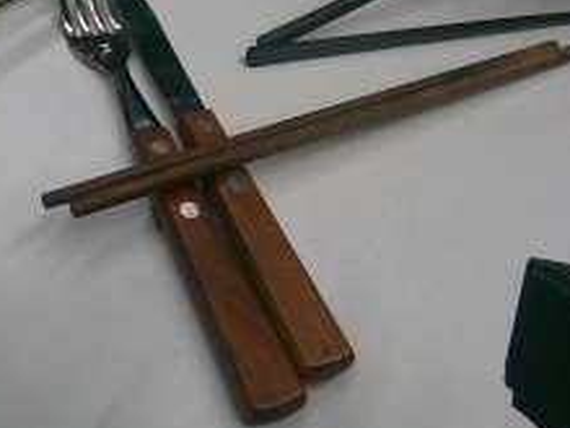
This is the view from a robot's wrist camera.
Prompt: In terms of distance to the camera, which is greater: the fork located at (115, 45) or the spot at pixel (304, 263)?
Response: The fork located at (115, 45) is farther.

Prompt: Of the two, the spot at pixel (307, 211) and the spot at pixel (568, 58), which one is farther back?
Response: It's the spot at pixel (568, 58).

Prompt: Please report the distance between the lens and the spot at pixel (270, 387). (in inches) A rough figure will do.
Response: About 5 inches.

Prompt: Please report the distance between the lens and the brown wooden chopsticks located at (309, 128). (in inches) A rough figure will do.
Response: Around 8 inches.

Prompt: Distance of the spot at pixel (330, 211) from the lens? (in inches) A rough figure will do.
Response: Estimated at 7 inches.

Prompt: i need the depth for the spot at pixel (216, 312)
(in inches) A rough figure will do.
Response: Roughly 6 inches.

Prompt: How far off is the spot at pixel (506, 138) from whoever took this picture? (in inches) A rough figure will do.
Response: It's roughly 9 inches from the lens.

